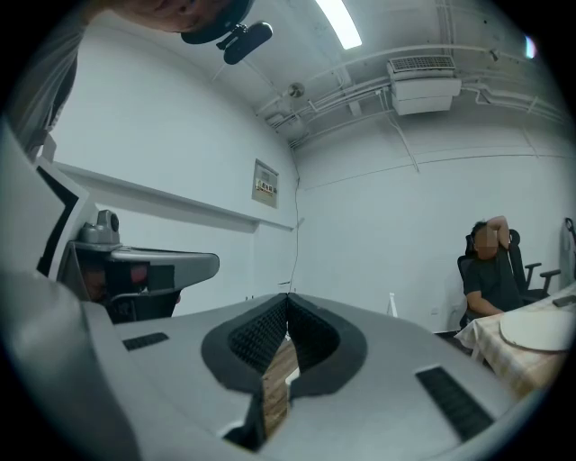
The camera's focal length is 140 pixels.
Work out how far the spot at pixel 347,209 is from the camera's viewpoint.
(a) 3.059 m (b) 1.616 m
(b) 1.616 m
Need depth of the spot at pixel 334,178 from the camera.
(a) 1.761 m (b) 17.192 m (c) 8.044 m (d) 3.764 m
(a) 1.761 m
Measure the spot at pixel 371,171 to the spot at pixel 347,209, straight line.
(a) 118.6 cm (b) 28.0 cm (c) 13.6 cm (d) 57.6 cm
(d) 57.6 cm
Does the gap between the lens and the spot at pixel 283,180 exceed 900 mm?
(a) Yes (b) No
(a) Yes
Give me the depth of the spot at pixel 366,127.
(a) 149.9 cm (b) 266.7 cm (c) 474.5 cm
(a) 149.9 cm
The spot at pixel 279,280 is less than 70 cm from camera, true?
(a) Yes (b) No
(b) No
